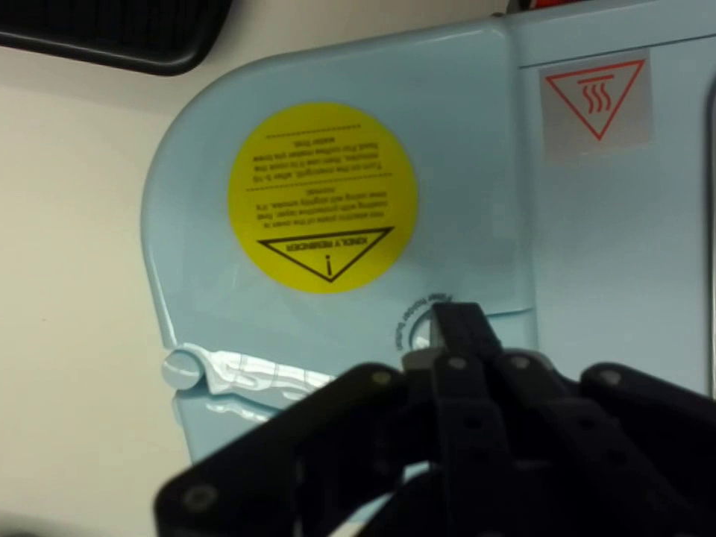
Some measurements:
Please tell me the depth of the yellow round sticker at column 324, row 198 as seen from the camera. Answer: 18.4 cm
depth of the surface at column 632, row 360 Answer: 19.9 cm
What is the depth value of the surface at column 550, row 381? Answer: 12.1 cm
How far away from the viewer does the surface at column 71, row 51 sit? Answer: 35.9 cm
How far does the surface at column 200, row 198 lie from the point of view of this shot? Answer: 18.7 cm
